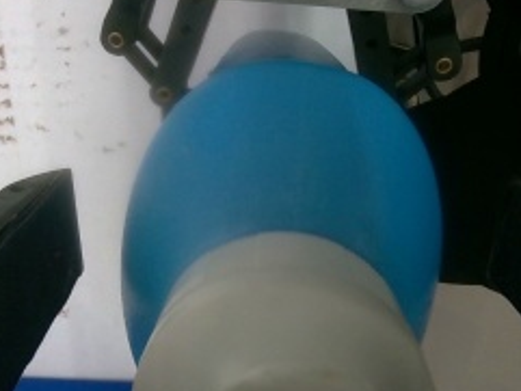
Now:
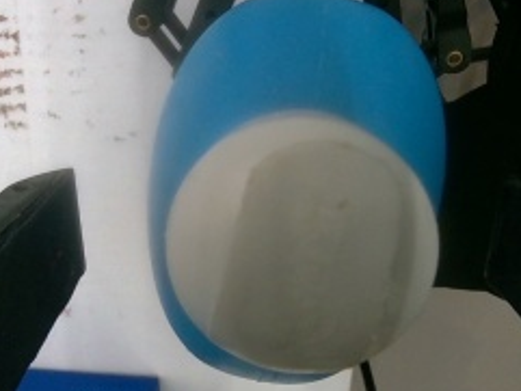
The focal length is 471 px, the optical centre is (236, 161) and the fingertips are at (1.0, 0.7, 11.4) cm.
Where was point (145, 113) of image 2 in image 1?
[132, 124]
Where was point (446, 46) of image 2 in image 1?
[435, 53]
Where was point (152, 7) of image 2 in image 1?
[124, 25]
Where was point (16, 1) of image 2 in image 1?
out of view
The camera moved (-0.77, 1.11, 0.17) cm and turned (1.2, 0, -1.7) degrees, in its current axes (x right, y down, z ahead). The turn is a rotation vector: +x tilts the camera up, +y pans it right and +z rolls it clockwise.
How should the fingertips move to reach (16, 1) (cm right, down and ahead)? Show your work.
Match in image 1: out of view, so can't triangulate
Estimated depth ~ 29.2 cm
Right of the camera ~ -13.8 cm
Down from the camera ~ -10.0 cm
From the fingertips = (right, down, depth) - fingertips = (-13.8, -10.0, 29.2) - (1.0, 0.7, 11.4) = (-14.8, -10.7, 17.8) cm
Is that point where the fingertips would close? no
